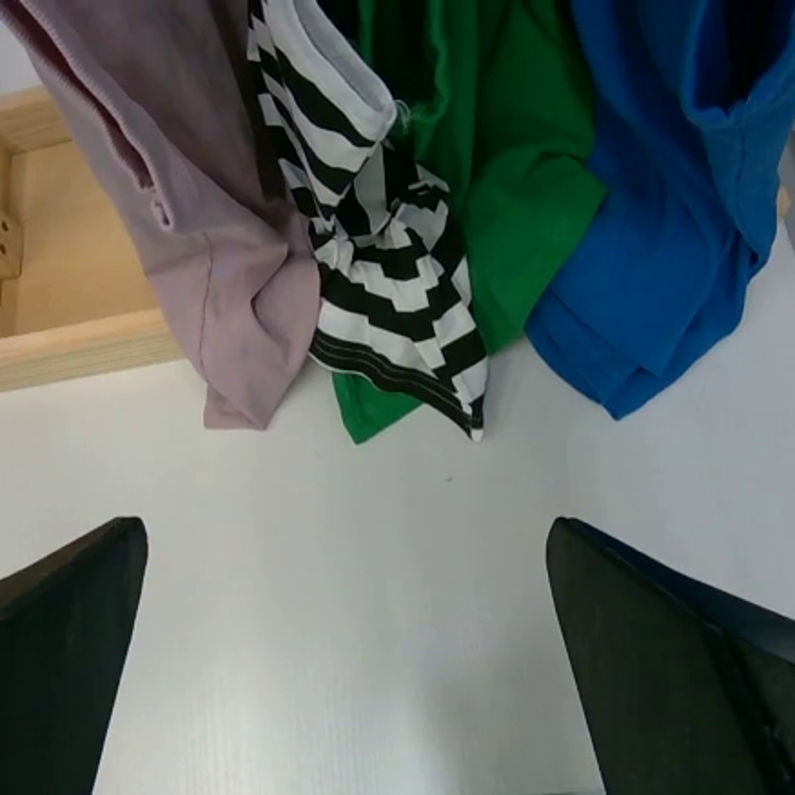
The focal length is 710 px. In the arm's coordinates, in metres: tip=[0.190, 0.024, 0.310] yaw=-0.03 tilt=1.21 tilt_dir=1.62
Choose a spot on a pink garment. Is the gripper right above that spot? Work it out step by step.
Pink garment: at (146, 77)
Spot straight below the gripper: (456, 632)
Error right in the image ≈ -0.103 m
Error up in the image ≈ 0.217 m
Image right, in the arm's axes = (cos(yaw), sin(yaw)) = (cos(-0.03), sin(-0.03)) = (1.000, -0.030)
Image up, in the arm's axes = (-sin(yaw), cos(yaw)) = (0.030, 1.000)
Move = error right × image right + error up × image up = -0.103 × (1.000, -0.030) + 0.217 × (0.030, 1.000) = (-0.096, 0.220) m
New position = tip + move = (0.190, 0.024) + (-0.096, 0.220) = (0.094, 0.244) m
Distance to move = √((-0.096)² + 0.220²) = 0.240 m
Lined up (within 0.02 m)? 0.240 ≥ 0.02, so no
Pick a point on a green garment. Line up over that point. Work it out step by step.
Green garment: at (500, 126)
Spot straight below the gripper: (456, 632)
Error right in the image ≈ 0.050 m
Error up in the image ≈ 0.305 m
Image right, in the arm's axes = (cos(yaw), sin(yaw)) = (cos(-0.03), sin(-0.03)) = (1.000, -0.030)
Image up, in the arm's axes = (-sin(yaw), cos(yaw)) = (0.030, 1.000)
Move = error right × image right + error up × image up = 0.050 × (1.000, -0.030) + 0.305 × (0.030, 1.000) = (0.059, 0.303) m
New position = tip + move = (0.190, 0.024) + (0.059, 0.303) = (0.249, 0.327) m
Distance to move = √(0.059² + 0.303²) = 0.309 m
Lined up already (within 0.02 m)? 0.309 ≥ 0.02, so no
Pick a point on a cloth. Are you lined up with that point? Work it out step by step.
Cloth: at (394, 325)
Spot straight below the gripper: (456, 632)
Error right in the image ≈ -0.024 m
Error up in the image ≈ 0.180 m
Image right, in the arm's axes = (cos(yaw), sin(yaw)) = (cos(-0.03), sin(-0.03)) = (1.000, -0.030)
Image up, in the arm's axes = (-sin(yaw), cos(yaw)) = (0.030, 1.000)
Move = error right × image right + error up × image up = -0.024 × (1.000, -0.030) + 0.180 × (0.030, 1.000) = (-0.019, 0.181) m
New position = tip + move = (0.190, 0.024) + (-0.019, 0.181) = (0.171, 0.205) m
Distance to move = √((-0.019)² + 0.181²) = 0.182 m
Lined up (within 0.02 m)? 0.182 ≥ 0.02, so no
